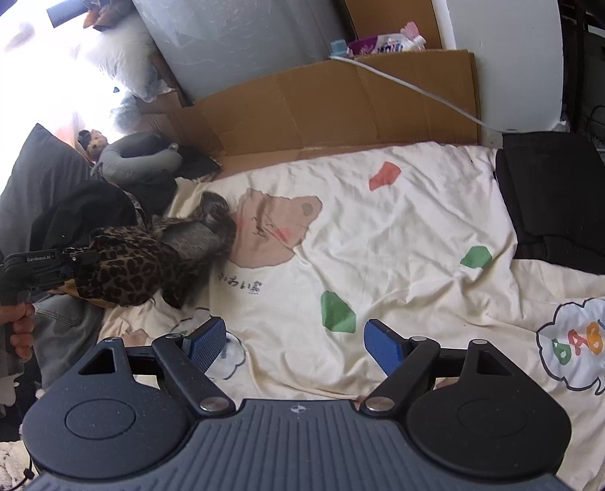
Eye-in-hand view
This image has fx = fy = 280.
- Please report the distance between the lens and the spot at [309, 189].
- Depth: 554mm.
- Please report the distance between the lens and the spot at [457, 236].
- Depth: 362mm.
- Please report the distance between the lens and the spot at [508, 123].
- Depth: 402mm.
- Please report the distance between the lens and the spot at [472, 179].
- Depth: 406mm.
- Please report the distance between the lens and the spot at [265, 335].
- Depth: 376mm.
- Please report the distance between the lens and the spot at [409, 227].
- Depth: 405mm.
